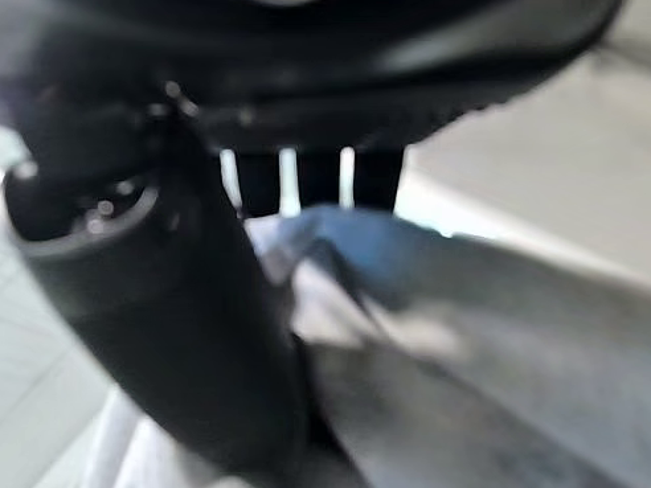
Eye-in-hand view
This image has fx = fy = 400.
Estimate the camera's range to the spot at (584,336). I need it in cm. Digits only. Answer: 8.7
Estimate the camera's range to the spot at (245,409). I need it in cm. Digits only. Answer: 7.4
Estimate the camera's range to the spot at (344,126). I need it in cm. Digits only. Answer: 6.6
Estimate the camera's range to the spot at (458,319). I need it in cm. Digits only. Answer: 9.1
